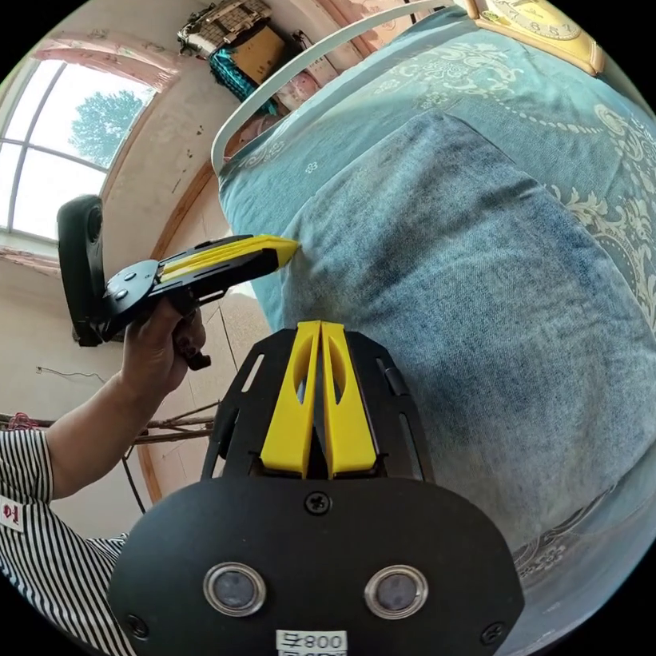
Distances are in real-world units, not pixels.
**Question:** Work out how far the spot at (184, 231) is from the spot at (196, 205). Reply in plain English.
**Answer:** The 3D distance between the spot at (184, 231) and the spot at (196, 205) comes to 36.8 centimeters.

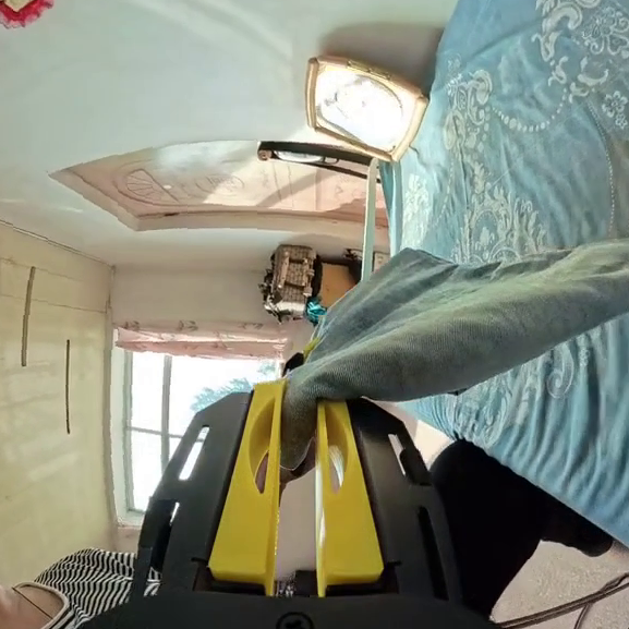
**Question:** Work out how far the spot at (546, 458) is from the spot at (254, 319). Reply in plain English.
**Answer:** The 3D distance between the spot at (546, 458) and the spot at (254, 319) comes to 368.6 centimeters.

